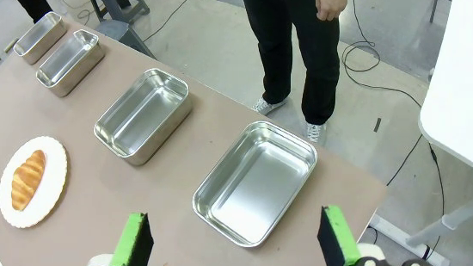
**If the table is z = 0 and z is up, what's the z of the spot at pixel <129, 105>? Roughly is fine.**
3 cm

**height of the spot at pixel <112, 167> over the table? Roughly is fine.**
0 cm

